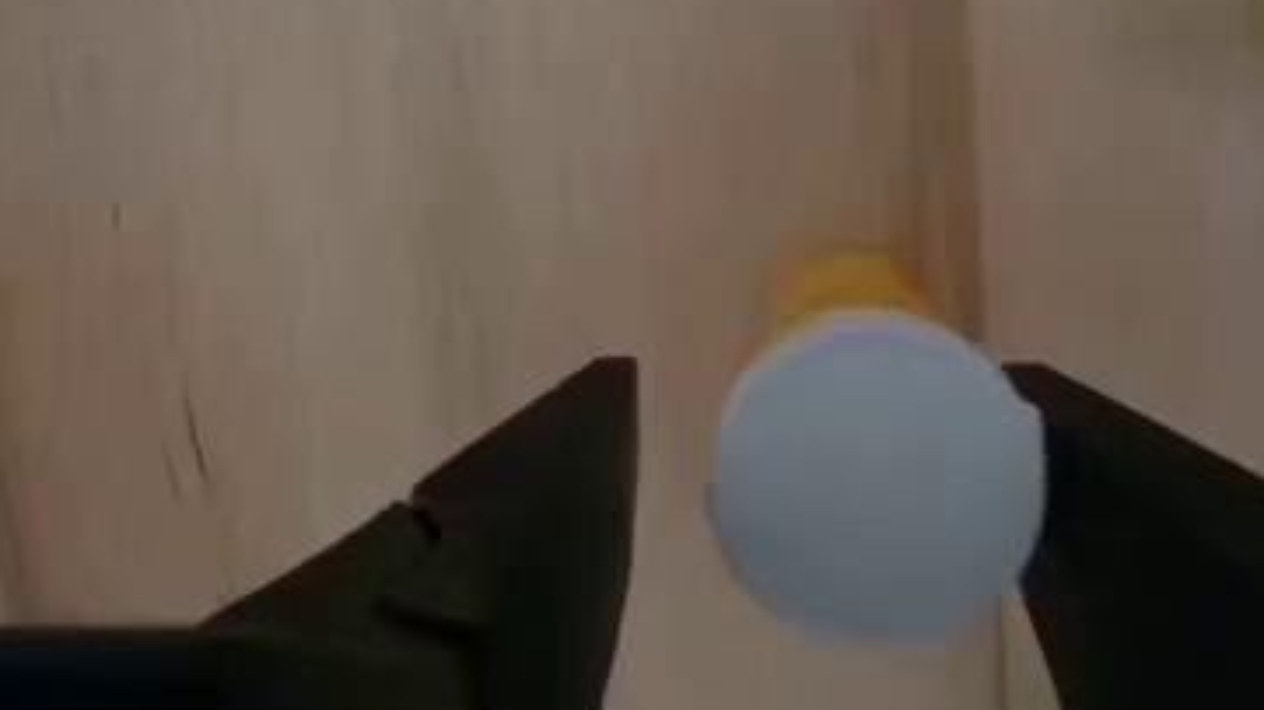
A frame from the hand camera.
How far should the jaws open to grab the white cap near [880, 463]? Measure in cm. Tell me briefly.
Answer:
A grasp on the white cap near [880, 463] requires a jaw opening of about 2.5cm.
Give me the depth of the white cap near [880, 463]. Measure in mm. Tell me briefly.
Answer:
The white cap near [880, 463] appears at a camera distance of 88mm.
